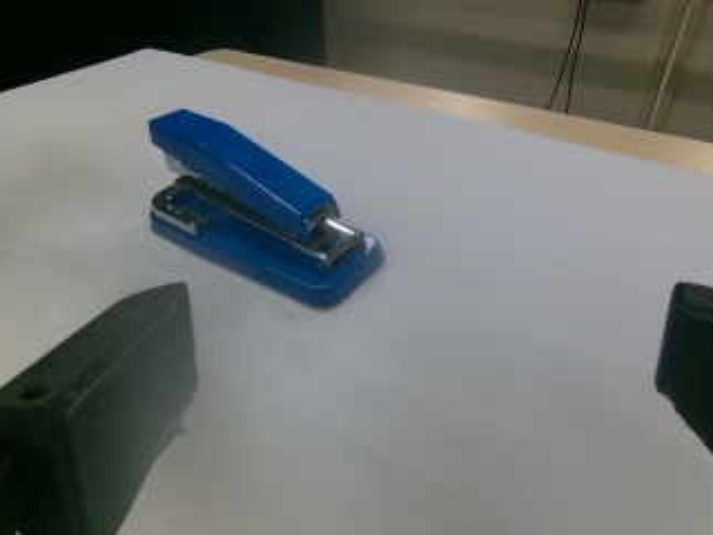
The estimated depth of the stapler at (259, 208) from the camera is 227 millimetres.
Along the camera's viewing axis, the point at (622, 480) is 146 millimetres out.
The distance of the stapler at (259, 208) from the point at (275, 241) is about 17 millimetres.
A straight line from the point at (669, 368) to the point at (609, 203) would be 210 millimetres long.
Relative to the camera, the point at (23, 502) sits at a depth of 59 millimetres.
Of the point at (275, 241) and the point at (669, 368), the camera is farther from the point at (275, 241).
